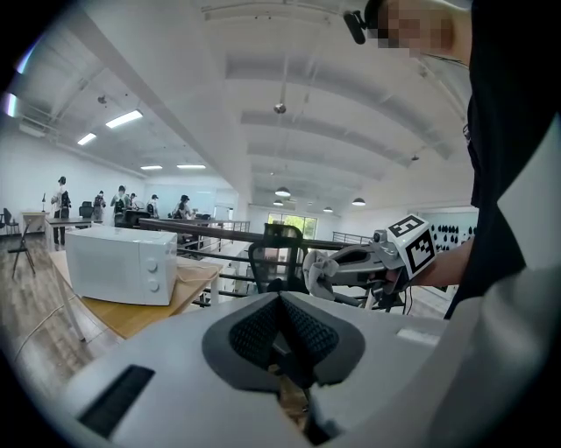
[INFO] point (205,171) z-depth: 4.64 m
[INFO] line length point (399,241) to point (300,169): 5.32 m
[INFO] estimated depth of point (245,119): 2.88 m
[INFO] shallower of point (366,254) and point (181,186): point (366,254)
